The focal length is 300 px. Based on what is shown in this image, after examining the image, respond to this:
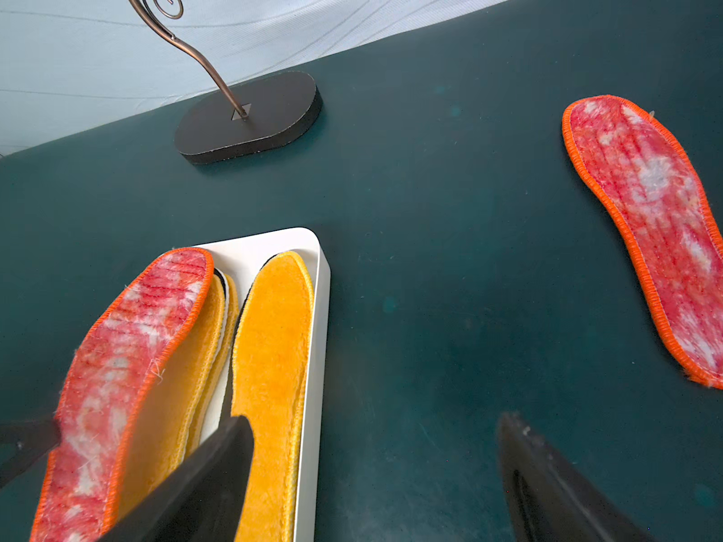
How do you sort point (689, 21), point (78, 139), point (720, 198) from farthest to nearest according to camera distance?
point (78, 139) → point (689, 21) → point (720, 198)

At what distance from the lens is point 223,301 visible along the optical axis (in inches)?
10.84

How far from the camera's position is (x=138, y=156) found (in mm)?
483

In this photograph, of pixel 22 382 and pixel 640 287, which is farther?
pixel 22 382

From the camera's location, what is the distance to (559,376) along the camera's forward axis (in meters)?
0.211

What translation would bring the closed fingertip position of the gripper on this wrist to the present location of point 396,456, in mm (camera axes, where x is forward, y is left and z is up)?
(120, -20, -72)

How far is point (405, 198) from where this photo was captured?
0.312 meters

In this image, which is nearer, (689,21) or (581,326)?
(581,326)

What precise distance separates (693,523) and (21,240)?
77.3cm

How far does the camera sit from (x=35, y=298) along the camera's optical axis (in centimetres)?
39.1

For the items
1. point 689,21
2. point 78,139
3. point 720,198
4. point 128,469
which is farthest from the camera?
point 78,139

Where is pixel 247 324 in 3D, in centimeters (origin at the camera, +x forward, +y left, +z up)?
(25.9, 9.7, -4.2)

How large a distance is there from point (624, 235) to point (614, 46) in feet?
0.799

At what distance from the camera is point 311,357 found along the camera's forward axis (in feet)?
0.753

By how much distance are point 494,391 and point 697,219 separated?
7.63 inches

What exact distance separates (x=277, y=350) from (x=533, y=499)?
0.197 m

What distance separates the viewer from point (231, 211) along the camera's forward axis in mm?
369

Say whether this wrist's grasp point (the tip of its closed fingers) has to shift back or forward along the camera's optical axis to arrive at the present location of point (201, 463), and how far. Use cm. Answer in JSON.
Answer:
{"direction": "back", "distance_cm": 2.1}

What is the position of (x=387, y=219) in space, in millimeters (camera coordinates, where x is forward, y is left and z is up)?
(306, -26, 49)

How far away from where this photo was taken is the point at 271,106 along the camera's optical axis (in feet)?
1.351

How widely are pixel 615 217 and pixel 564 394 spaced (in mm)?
139

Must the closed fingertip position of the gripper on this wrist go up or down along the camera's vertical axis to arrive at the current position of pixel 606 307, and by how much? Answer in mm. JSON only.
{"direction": "up", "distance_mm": 25}

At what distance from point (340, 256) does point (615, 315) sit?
222mm

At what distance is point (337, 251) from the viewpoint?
0.304 metres

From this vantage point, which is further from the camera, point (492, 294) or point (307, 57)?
point (307, 57)

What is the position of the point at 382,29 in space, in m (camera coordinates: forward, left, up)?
(0.444, -0.032, 0.334)

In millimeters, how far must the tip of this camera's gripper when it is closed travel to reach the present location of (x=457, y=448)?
143
